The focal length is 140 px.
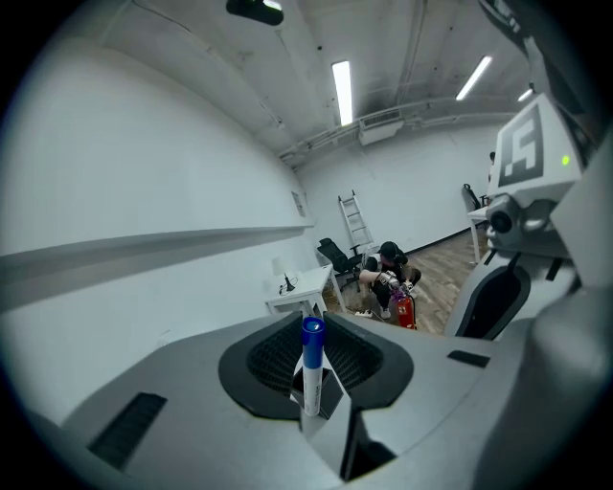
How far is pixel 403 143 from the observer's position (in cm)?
270.4

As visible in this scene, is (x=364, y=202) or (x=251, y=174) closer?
(x=251, y=174)

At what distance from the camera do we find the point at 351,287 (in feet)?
8.570

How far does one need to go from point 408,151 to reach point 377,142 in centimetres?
78.4

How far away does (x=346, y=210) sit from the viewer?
324.1cm

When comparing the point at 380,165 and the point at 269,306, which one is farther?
the point at 380,165

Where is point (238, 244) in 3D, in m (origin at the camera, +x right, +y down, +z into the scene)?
(-0.614, 0.013, 1.193)

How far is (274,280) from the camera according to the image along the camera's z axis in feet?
4.977

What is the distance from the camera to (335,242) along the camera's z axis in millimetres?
3387

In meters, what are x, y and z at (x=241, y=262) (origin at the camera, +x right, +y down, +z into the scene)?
(-0.567, 0.169, 1.167)

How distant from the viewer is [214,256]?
93.0 centimetres

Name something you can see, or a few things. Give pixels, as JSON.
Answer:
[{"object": "blue cap", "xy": [312, 346]}]

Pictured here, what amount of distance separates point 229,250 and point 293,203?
5.562 ft

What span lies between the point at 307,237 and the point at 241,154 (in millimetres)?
2035

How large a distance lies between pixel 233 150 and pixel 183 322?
1.570 m

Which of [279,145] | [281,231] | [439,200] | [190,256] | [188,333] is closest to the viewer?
[188,333]

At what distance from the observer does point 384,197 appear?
9.820 feet

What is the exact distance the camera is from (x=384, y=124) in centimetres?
223.6
